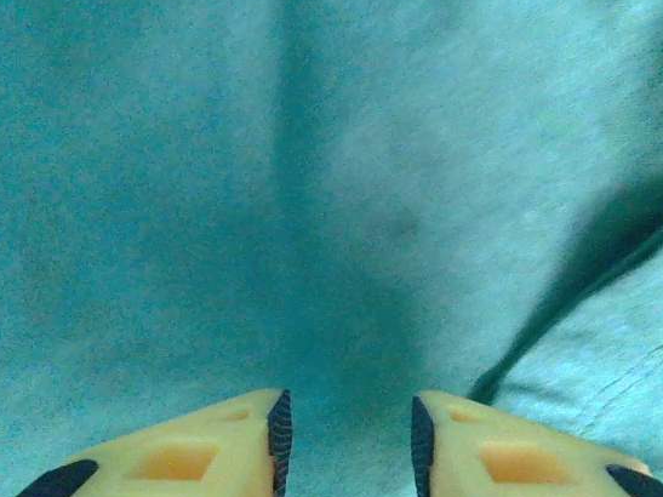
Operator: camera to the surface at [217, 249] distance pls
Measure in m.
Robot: 0.108
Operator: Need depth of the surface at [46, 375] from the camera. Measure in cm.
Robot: 11.9
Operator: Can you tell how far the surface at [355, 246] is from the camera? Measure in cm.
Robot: 10.6
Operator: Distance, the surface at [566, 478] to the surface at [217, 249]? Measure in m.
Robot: 0.080
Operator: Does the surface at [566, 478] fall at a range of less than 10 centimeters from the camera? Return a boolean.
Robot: True
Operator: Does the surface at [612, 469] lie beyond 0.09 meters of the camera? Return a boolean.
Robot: False
